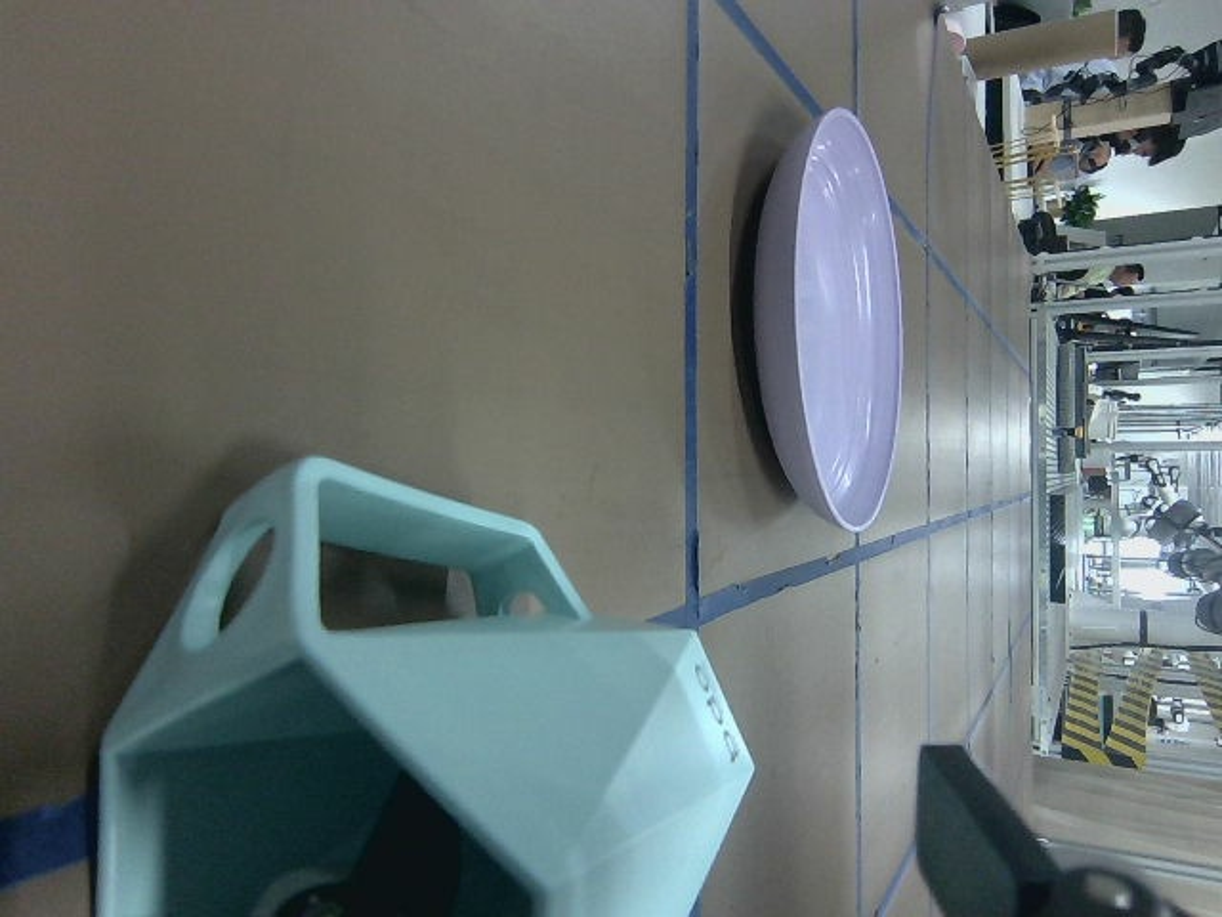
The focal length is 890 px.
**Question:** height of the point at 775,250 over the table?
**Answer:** 0.8 inches

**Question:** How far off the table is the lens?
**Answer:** 5.2 inches

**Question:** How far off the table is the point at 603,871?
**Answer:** 3.0 inches

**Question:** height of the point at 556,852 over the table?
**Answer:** 2.9 inches

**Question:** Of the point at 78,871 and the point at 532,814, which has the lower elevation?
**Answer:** The point at 78,871

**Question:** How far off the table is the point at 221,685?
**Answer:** 1.0 inches

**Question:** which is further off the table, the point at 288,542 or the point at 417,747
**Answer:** The point at 417,747

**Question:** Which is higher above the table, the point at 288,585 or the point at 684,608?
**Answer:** The point at 288,585

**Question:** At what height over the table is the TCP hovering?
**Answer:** 2.5 inches

